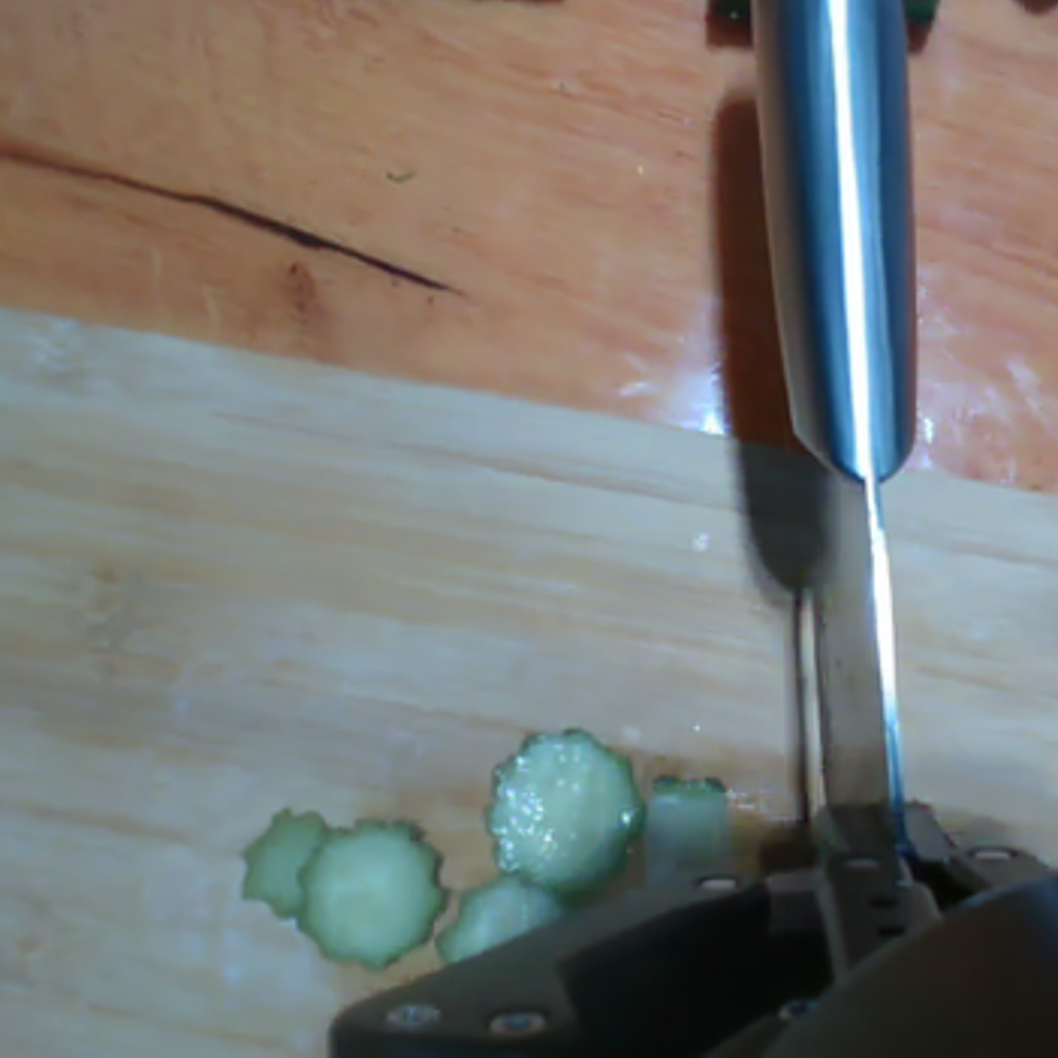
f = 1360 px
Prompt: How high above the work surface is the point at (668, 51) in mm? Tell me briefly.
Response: Measured up from the work surface, the point at (668, 51) is at 0 mm.

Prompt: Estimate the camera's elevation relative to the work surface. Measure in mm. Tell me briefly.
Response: The lens's height over the work surface is 304 mm.

